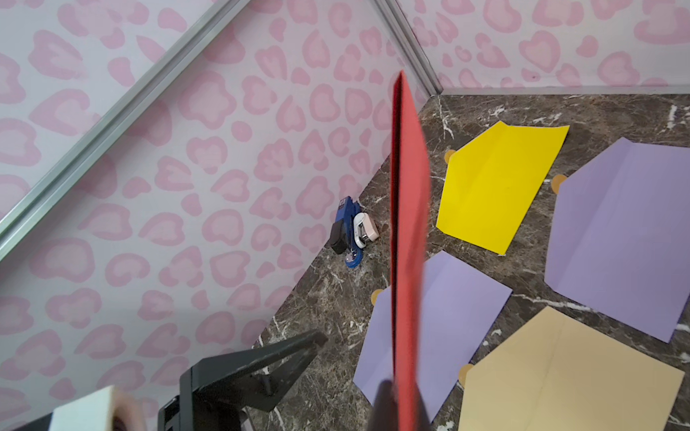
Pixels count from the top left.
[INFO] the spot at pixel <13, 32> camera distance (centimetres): 49.1
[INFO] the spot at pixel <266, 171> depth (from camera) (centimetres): 68.7
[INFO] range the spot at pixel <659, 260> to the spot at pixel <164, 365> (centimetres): 79.1
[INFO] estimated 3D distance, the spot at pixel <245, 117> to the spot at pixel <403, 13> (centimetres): 37.7
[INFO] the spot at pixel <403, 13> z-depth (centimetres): 68.1
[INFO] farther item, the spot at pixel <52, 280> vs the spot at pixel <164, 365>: spot at pixel <164, 365>
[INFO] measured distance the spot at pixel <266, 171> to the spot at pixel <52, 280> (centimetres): 34.8
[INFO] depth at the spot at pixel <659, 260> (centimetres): 30.8
